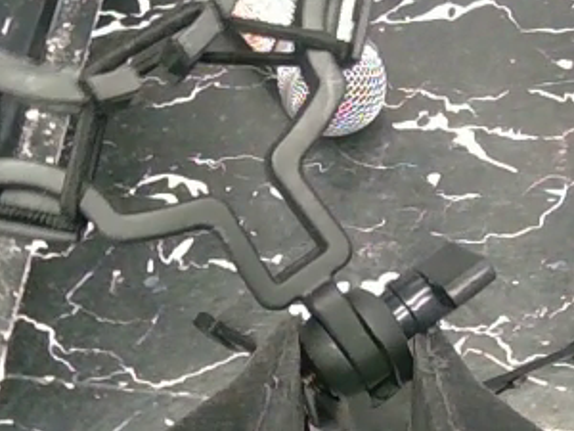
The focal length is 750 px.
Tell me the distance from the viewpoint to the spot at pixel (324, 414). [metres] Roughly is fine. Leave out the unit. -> 0.14
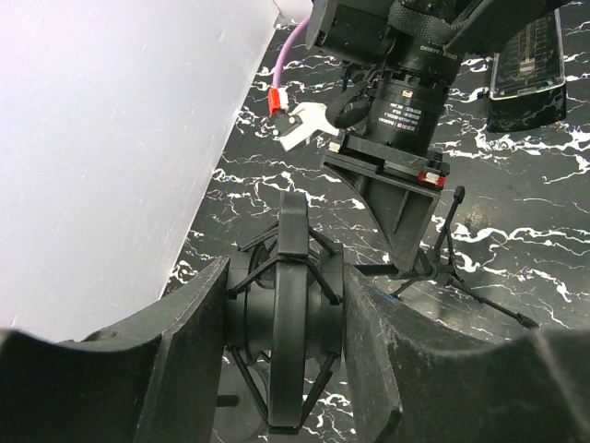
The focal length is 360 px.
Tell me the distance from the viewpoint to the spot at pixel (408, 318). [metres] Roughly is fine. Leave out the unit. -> 0.09
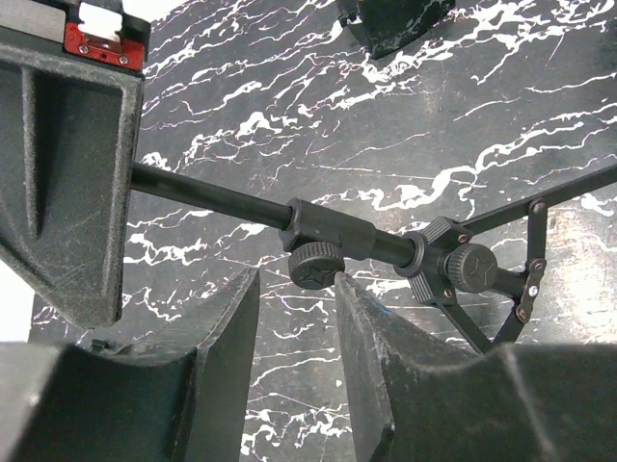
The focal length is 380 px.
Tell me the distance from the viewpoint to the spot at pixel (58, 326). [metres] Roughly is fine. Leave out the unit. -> 0.47
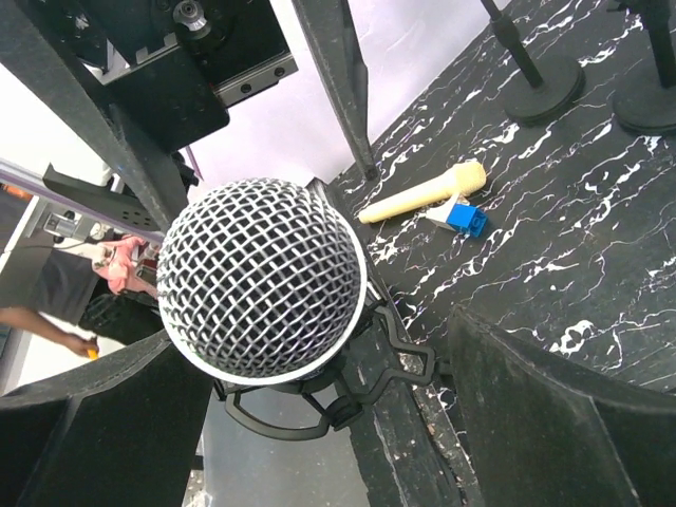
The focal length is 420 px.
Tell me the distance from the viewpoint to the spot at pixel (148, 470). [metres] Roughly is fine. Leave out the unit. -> 0.09
